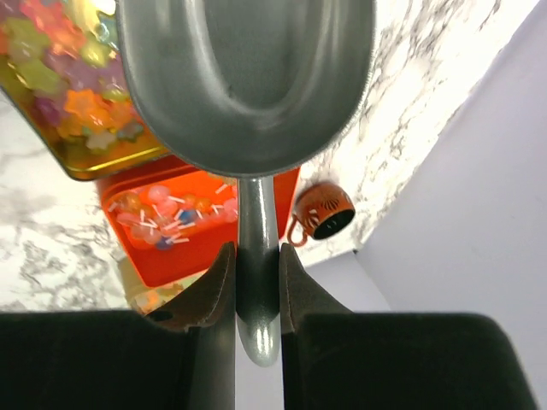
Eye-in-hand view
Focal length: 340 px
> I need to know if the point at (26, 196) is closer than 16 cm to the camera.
no
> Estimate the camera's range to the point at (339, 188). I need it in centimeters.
~48.9 cm
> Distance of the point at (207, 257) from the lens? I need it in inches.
~16.7 in
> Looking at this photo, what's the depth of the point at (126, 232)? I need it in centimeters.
~36.4 cm
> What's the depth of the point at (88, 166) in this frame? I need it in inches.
~9.5 in
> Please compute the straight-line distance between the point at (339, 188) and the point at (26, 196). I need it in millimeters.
~370 mm
